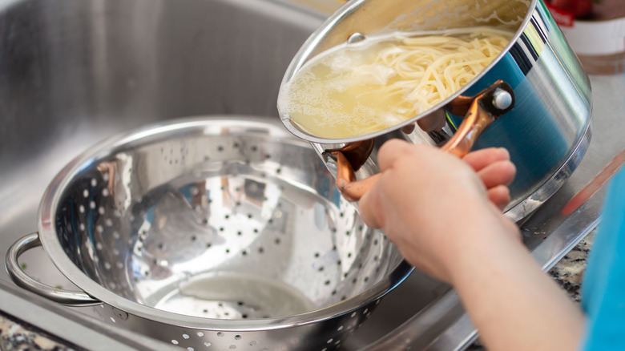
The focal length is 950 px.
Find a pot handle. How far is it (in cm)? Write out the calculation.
Position in the image: (453, 146)
Endpoints: (338, 187), (513, 96)
Size in pixels = sqrt((513 - 338)^2 + (187 - 96)^2) = 197 px
True size: about 12.0 cm
Depth = focal length * true size / size in pixels = 950 * 12.0 / 197 = 57.9 cm
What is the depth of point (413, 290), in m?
0.76
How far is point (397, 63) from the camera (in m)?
0.71
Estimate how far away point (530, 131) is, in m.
0.61
